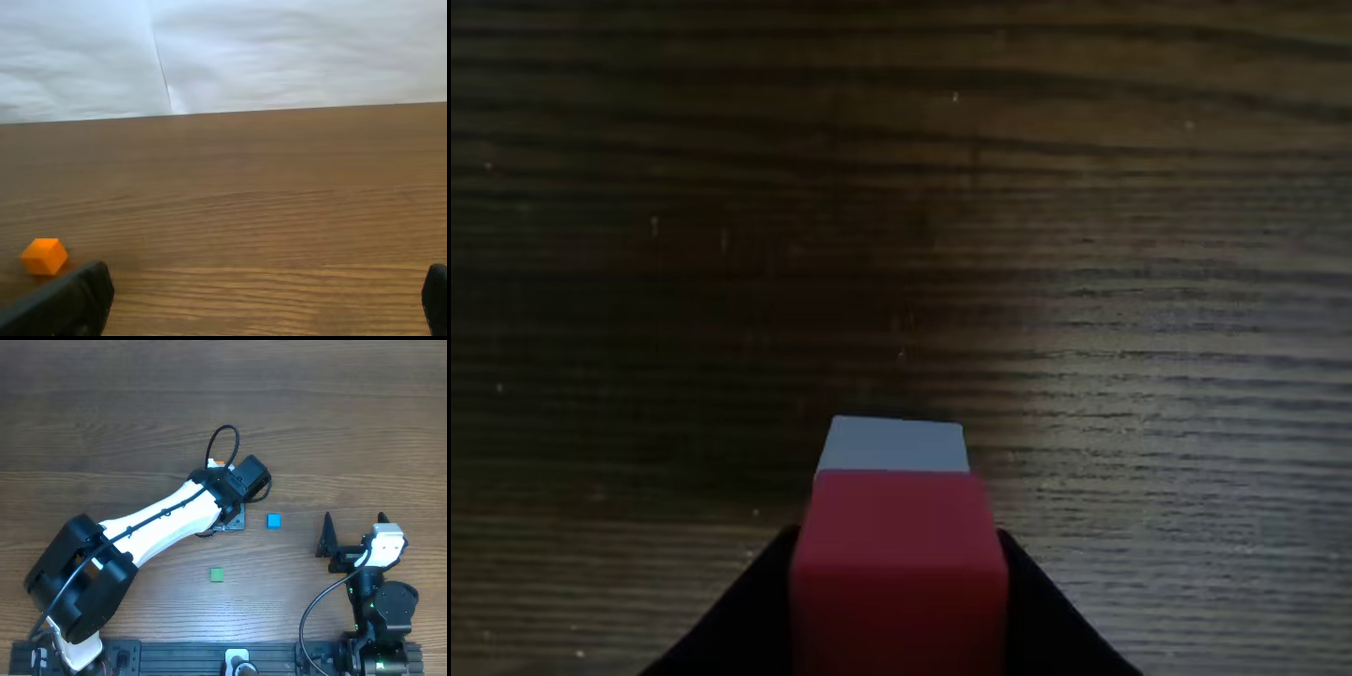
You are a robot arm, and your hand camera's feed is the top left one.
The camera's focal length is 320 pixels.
Would the orange cube at pixel <44, 254> remain out ahead of the end effector after it moves 7 centimetres forward? (yes/no) Yes.
